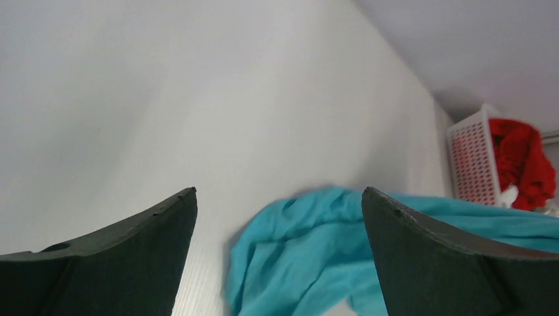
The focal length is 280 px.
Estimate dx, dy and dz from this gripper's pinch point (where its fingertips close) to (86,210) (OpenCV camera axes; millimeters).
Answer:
(-158, 24, 81)

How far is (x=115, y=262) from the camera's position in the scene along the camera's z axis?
0.248 feet

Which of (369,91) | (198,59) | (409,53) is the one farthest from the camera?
(409,53)

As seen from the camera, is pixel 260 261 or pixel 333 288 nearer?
pixel 260 261

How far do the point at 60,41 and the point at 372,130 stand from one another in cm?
46.2

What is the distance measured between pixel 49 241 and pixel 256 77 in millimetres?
273

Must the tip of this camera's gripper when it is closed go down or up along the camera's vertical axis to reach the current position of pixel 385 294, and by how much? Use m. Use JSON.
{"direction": "down", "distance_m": 0.037}

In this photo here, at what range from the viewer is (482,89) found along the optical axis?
0.715 meters

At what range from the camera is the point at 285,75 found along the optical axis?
0.405 m

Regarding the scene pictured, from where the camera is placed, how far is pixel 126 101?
265mm

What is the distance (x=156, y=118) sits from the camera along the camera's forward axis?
0.919 ft

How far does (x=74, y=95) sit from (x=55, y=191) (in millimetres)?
82

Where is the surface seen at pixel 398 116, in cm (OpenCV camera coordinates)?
(24.8, -8.9, 60.0)

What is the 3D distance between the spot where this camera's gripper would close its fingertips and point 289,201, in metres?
0.222

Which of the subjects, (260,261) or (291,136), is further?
(291,136)

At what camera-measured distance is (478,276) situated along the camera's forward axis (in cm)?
6.1

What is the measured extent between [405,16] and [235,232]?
1.812 feet

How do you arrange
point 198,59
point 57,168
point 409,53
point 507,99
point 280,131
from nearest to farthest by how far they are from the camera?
1. point 57,168
2. point 198,59
3. point 280,131
4. point 409,53
5. point 507,99

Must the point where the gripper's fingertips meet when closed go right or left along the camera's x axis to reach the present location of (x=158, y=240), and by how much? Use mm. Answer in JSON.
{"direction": "left", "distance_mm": 43}

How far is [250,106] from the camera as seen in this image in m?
0.356

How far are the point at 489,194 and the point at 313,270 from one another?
0.502 m

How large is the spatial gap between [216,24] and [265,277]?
1.009ft

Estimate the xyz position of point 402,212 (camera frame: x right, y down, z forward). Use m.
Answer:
(0.044, 0.020, 0.102)

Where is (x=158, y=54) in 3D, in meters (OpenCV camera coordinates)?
(-0.128, -0.108, 0.293)

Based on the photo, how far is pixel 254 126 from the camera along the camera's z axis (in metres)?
0.355

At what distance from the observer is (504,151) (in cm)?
68.0

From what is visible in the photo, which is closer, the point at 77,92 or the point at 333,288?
the point at 77,92
